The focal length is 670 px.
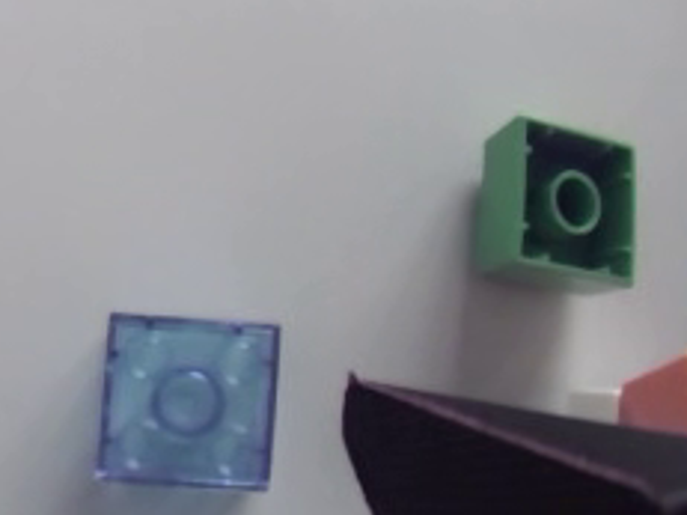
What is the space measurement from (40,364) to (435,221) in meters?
0.091

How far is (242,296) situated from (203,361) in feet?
0.079

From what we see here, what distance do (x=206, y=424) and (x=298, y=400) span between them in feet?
0.089

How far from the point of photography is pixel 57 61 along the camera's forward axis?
13.6 centimetres

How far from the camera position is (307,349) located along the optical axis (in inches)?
5.54

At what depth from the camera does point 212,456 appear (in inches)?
4.55

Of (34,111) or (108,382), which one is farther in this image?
(34,111)

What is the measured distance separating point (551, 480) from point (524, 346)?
9.6 cm

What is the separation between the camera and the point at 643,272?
166mm

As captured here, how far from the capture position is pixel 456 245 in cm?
15.3

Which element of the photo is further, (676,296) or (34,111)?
(676,296)

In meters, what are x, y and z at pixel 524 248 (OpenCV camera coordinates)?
(0.040, -0.002, 0.143)

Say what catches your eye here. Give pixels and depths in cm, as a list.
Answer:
- translucent blue square brick (191, 403): 11.6 cm
- green square brick (557, 200): 14.6 cm

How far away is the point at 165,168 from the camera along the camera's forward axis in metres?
0.139

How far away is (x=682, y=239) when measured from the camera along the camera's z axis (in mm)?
171

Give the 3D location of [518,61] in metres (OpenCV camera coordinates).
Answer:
(0.047, -0.049, 0.165)

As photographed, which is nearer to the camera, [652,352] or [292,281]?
[292,281]

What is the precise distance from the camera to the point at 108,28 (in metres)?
0.140
